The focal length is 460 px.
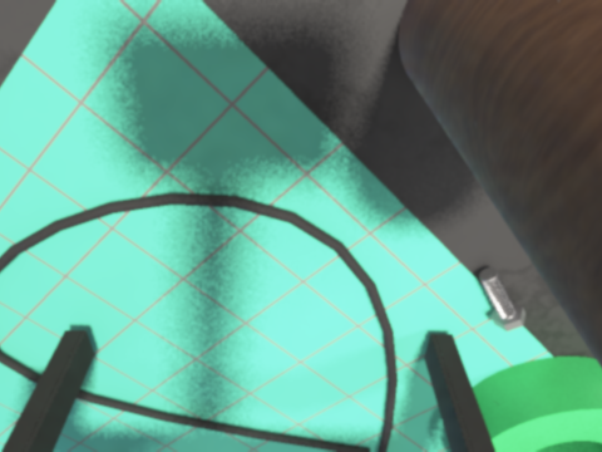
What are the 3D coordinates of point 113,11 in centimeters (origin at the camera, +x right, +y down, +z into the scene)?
(-3.9, -4.4, 9.4)

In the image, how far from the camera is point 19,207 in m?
0.120

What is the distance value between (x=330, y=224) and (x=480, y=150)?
71 millimetres

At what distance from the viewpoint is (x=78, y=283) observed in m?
0.135

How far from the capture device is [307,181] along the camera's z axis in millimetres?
116

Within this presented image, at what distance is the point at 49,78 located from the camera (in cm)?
10.1

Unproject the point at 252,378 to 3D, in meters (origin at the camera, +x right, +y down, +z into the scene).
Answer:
(-0.017, 0.052, 0.159)

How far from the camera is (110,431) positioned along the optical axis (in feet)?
0.581

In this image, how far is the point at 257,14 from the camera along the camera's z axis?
0.095 metres

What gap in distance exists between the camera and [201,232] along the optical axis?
0.409 ft

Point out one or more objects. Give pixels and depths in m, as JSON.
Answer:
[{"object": "bolt", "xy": [502, 303], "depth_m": 0.130}, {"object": "cylinder", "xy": [576, 162], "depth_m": 0.036}]

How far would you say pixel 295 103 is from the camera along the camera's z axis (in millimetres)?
105
